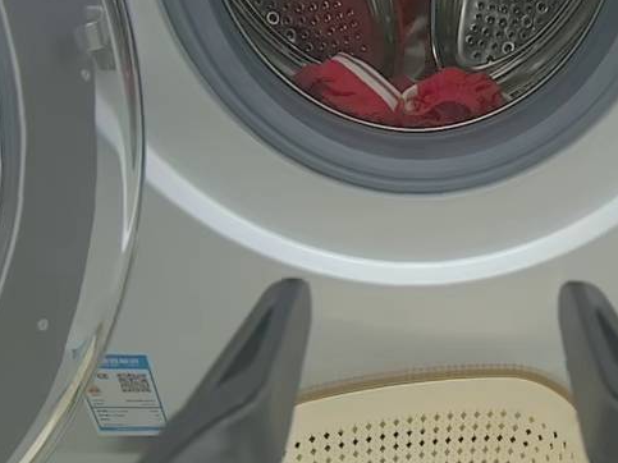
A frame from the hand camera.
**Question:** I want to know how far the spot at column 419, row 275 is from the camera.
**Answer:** about 18.7 inches

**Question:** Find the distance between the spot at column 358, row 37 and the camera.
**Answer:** about 28.5 inches

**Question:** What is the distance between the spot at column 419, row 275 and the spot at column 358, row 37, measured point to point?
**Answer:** about 14.1 inches

